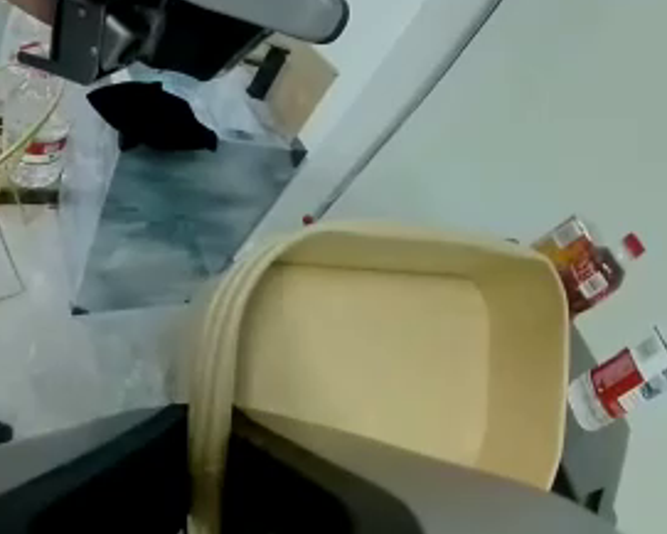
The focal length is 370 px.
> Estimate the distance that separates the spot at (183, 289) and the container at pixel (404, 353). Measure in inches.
About 50.3 in apart.
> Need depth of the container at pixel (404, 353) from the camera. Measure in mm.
It's 168 mm away.
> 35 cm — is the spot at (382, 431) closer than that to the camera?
yes
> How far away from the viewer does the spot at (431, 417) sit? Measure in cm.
About 17.8 cm.
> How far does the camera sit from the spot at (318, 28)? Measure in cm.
Depth: 15.1 cm.
